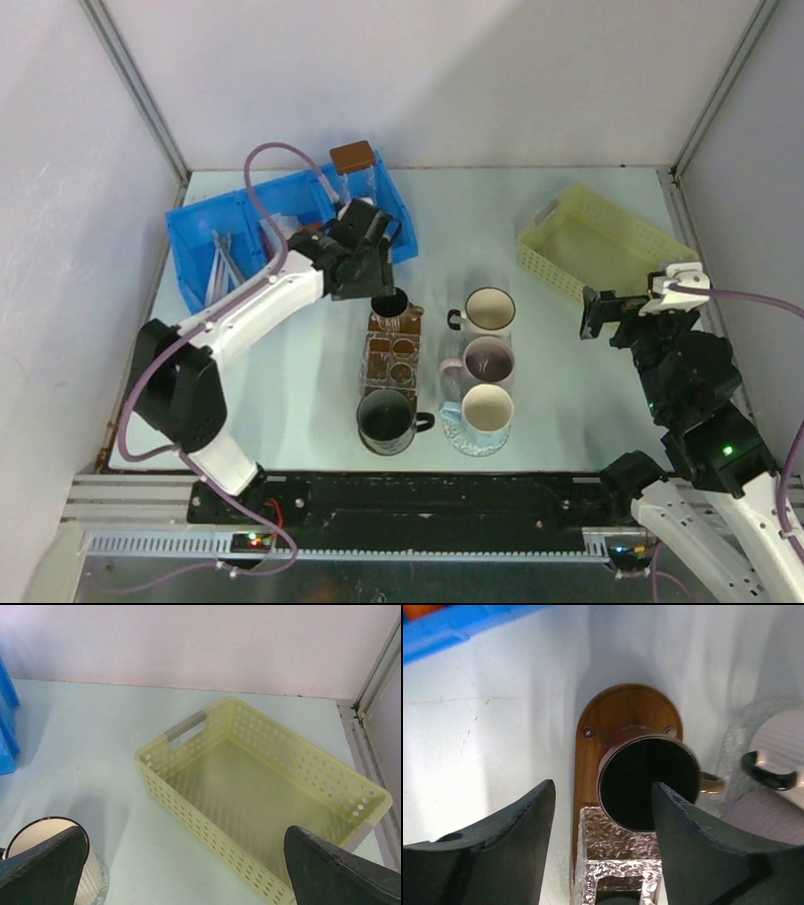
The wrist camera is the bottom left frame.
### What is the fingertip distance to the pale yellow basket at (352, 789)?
39.9 cm.

